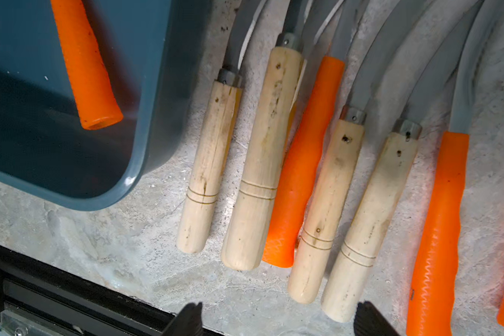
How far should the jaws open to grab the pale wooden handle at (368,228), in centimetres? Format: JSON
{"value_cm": 2.2}
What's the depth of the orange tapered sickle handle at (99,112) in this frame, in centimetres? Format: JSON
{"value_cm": 18.6}
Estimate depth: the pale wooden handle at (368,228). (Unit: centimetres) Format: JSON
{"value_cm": 16.6}
